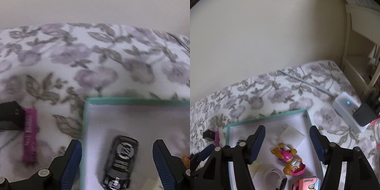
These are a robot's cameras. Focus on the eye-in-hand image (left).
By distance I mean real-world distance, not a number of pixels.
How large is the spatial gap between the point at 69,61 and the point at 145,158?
0.673 feet

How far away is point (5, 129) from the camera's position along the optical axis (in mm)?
211

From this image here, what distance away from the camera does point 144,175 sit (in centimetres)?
17.5

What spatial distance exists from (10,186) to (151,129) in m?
0.191

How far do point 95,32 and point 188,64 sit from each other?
210mm

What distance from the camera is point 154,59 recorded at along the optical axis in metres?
0.281

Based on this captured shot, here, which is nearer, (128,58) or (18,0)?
(128,58)

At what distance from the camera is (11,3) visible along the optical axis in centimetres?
31.2

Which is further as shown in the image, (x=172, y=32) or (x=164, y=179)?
(x=172, y=32)

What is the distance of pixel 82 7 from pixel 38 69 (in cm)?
18.1

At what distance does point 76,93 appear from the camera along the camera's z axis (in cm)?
24.4

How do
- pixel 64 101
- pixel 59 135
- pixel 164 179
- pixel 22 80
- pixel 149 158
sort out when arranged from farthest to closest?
pixel 22 80
pixel 64 101
pixel 59 135
pixel 149 158
pixel 164 179

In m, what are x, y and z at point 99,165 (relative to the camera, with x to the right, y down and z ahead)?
(0.003, 0.089, 0.185)

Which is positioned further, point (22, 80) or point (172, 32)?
point (172, 32)

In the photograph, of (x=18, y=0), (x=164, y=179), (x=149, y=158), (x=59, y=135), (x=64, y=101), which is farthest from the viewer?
(x=18, y=0)

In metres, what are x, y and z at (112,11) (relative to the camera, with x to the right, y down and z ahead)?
(0.035, -0.198, 0.329)

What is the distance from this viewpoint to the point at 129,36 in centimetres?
31.6

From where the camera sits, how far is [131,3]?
1.008ft

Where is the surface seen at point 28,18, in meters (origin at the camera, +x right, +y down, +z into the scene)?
(-0.180, -0.200, 0.349)

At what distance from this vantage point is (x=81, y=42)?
307 mm

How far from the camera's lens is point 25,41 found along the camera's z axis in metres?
0.321

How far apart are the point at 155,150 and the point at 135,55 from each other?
222 mm

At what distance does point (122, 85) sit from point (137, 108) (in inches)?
1.98
